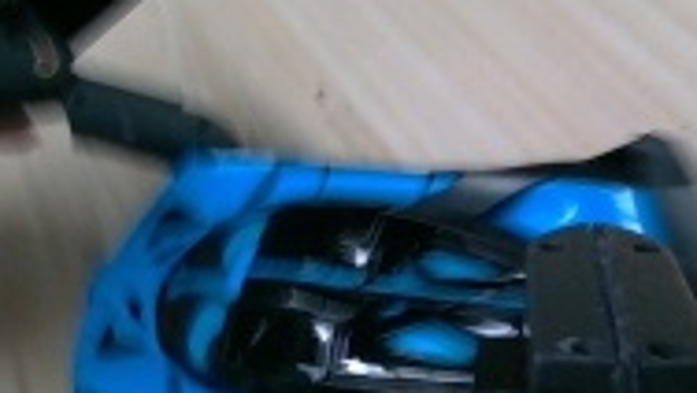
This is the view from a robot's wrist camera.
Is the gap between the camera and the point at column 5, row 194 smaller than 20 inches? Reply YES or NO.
YES.
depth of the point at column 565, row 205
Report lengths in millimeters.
Around 135 millimeters.
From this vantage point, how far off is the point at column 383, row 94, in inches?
Around 8.9 inches.
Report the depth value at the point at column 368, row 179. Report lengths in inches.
Around 6.8 inches.
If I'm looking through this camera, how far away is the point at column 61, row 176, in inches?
Around 11.5 inches.
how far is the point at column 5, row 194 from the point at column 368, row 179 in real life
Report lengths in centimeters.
Around 17.8 centimeters.
